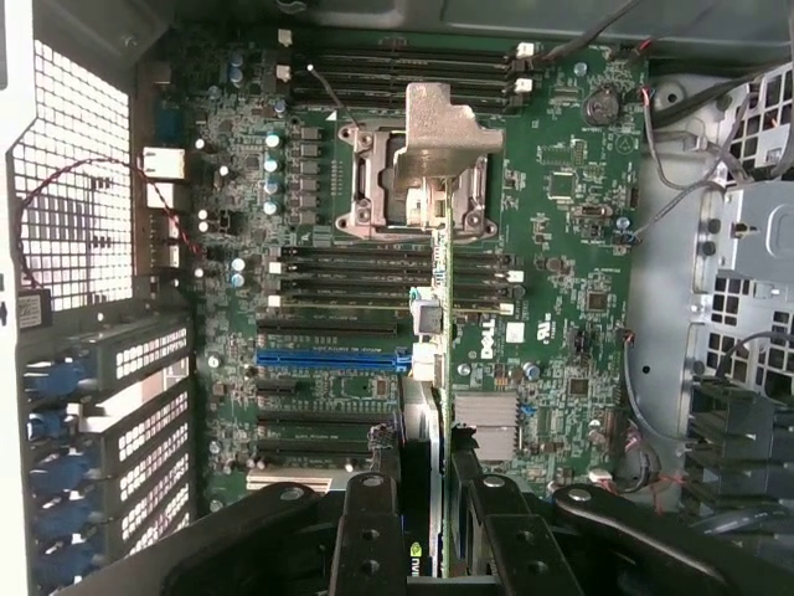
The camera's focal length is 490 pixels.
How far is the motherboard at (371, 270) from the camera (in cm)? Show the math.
Physical size ~ 28.3 cm
Edges: (191, 268), (628, 275)
Size in pixels = sqrt((628 - 191)**2 + (275 - 268)**2) = 437 px
Depth = focal length * physical size / size in pixels = 490 * 28.3 / 437 = 31.7 cm
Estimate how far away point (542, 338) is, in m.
0.324
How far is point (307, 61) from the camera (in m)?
0.299
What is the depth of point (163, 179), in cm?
28.0
